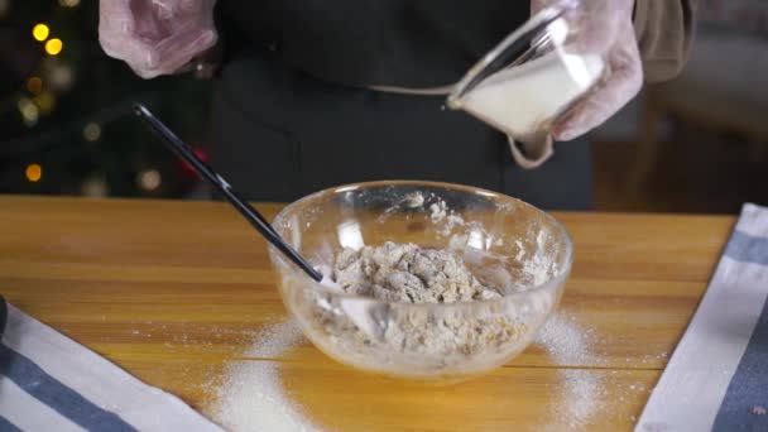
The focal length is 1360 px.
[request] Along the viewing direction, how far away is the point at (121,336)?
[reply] 1066 mm
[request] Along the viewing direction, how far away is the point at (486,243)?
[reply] 1162 mm
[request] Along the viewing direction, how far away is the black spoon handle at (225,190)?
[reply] 1009 mm
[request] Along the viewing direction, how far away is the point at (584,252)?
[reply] 1234 mm
